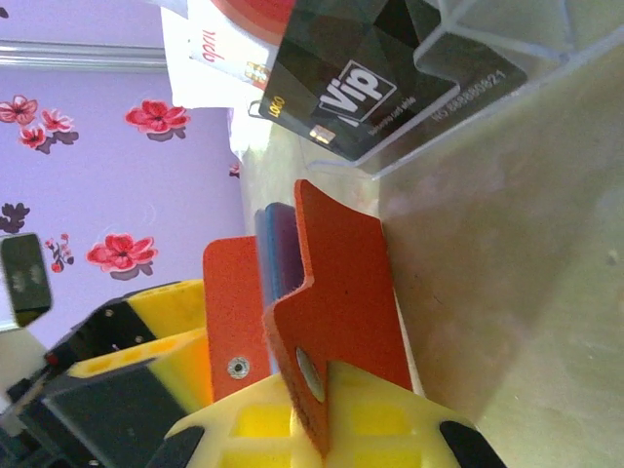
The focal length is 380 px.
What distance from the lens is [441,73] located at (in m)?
0.094

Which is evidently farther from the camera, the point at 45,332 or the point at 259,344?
the point at 45,332

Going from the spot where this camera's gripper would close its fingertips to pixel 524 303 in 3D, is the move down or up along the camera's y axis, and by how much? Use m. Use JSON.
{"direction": "up", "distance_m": 0.019}

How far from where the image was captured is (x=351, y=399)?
73mm

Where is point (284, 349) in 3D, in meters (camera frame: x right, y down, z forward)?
(-0.006, 0.021, 0.069)

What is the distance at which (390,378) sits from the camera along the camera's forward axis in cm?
12.6

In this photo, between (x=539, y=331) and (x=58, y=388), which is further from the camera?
(x=58, y=388)

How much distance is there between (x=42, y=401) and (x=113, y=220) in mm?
652

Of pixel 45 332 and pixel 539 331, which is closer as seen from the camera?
pixel 539 331

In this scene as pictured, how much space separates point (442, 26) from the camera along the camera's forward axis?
81 mm

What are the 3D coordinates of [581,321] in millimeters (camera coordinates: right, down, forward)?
(57, 19, 80)

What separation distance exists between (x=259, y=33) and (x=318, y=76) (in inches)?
1.13

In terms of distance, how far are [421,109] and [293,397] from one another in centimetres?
8.5

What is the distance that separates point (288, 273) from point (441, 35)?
2.82 inches

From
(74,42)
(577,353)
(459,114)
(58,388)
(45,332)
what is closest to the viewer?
(577,353)

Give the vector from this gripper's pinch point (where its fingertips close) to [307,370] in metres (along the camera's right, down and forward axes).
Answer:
(-0.003, -0.009, -0.018)

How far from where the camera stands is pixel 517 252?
3.76 inches

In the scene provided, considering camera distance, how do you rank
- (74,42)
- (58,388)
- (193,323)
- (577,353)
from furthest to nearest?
1. (74,42)
2. (193,323)
3. (58,388)
4. (577,353)

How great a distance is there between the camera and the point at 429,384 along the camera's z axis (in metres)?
0.140

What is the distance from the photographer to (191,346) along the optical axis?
151 millimetres

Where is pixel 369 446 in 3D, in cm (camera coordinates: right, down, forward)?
(0.9, 3.3, 5.9)

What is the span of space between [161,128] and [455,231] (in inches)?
29.97

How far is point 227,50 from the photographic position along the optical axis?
13.9 cm

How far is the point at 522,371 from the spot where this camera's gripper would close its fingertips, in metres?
0.052

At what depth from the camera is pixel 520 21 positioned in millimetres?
88

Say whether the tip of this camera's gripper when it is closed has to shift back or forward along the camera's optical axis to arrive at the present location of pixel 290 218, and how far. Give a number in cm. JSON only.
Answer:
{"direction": "forward", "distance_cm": 2.5}

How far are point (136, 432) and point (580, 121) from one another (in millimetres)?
164
